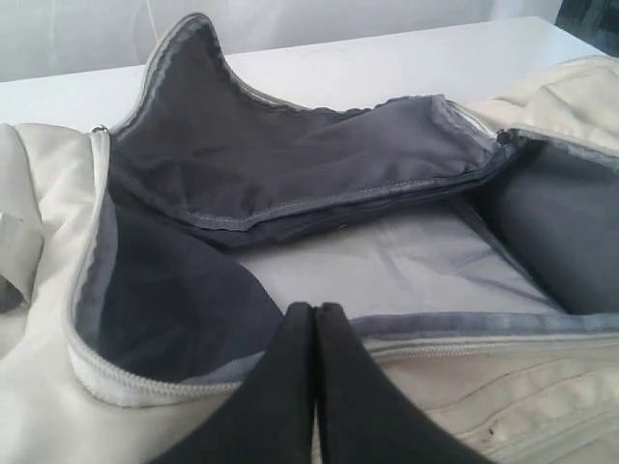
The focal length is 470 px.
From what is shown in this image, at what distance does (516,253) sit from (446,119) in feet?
0.394

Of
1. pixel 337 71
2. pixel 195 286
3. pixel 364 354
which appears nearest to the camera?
pixel 364 354

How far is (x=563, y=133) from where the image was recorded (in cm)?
30.0

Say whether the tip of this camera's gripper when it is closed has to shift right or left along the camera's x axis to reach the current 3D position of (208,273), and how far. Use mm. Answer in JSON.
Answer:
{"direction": "left", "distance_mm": 62}

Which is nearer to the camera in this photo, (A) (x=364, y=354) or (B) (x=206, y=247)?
(A) (x=364, y=354)

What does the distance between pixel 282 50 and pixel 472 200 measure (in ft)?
1.398

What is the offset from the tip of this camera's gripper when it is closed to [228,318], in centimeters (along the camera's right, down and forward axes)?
(-4.6, 2.9, 14.9)

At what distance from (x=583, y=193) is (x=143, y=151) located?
0.970ft

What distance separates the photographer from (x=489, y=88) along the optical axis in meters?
0.616

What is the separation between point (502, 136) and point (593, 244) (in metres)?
0.094

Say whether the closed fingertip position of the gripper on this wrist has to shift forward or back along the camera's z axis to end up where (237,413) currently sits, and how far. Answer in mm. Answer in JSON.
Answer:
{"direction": "back", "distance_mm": 49}

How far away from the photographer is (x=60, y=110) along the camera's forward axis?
0.584 metres

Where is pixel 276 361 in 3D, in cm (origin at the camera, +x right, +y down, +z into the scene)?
(-0.6, 2.8, 8.7)

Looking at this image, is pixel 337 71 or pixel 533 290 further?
pixel 337 71

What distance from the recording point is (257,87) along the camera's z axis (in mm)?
608

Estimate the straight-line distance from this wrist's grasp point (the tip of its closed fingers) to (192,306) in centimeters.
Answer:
16.8

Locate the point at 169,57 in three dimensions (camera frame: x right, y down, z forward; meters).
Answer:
(-0.110, -0.122, 0.381)

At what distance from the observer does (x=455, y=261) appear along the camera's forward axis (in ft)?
1.144

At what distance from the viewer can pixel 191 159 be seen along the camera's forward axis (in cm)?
37.1

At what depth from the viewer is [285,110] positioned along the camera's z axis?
20.11 inches

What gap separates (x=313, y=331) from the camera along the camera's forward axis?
0.326ft

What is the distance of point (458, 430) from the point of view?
8.16 inches

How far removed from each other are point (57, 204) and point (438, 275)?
0.243 metres

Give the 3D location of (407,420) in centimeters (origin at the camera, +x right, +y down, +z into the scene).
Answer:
(1.5, 3.0, 7.0)

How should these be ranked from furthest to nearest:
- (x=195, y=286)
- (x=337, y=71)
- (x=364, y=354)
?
(x=337, y=71) → (x=195, y=286) → (x=364, y=354)
